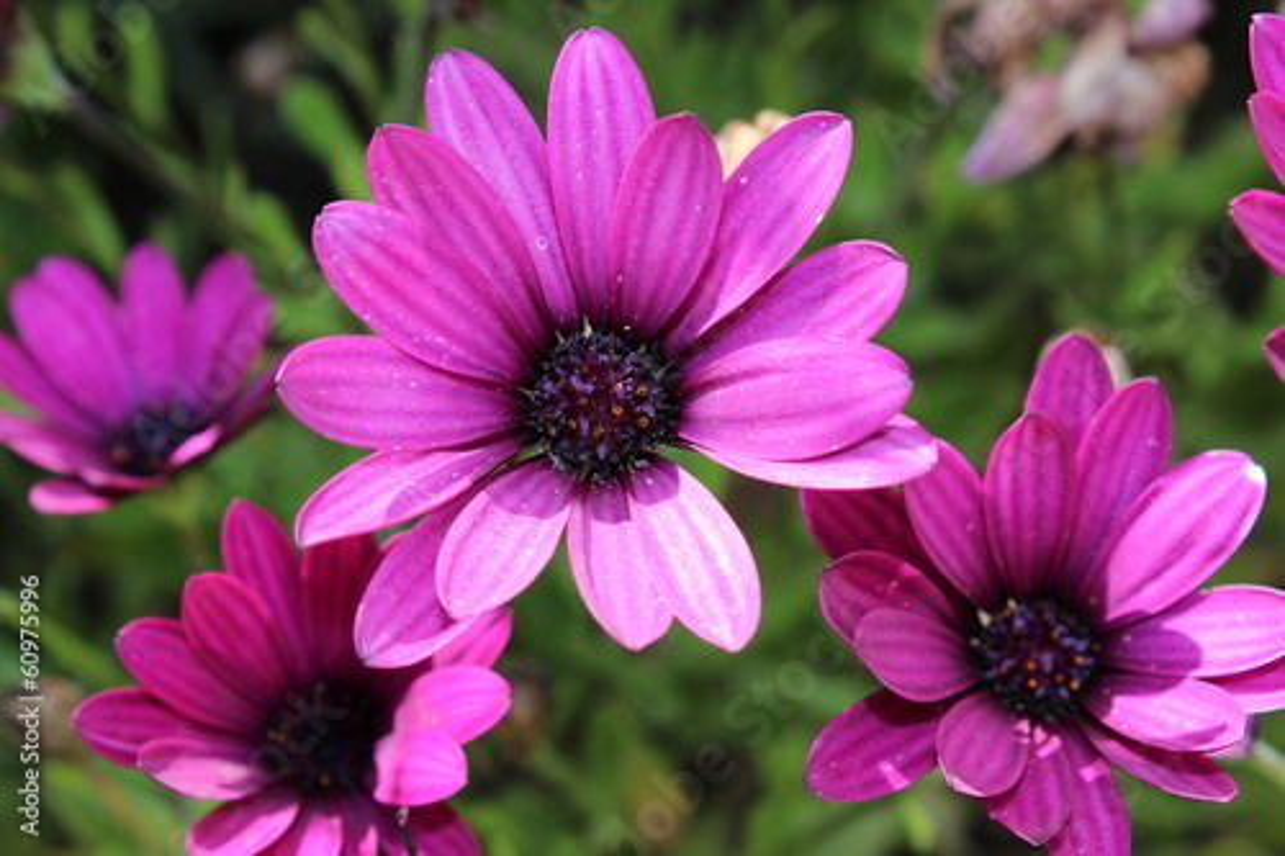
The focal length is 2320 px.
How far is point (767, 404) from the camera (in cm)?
20.7
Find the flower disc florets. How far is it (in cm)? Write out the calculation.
Pixel: (602, 404)
Opposite edges: (540, 445), (666, 363)
Span in pixels = √((666 - 540)² + (445 - 363)²) = 150 px
Actual span ≈ 1.4 cm
Distance from the camera = focal length · actual span / span in pixels = 2320 · 1.4 / 150 = 21.7 cm
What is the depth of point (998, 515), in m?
0.211
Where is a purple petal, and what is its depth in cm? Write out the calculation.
Pixel: (592, 150)
Opposite edges: (584, 312), (600, 32)
Span in pixels = √((600 - 584)² + (312 - 32)²) = 280 px
Actual span ≈ 2.5 cm
Distance from the camera = focal length · actual span / span in pixels = 2320 · 2.5 / 280 = 20.7 cm
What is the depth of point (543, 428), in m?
0.221
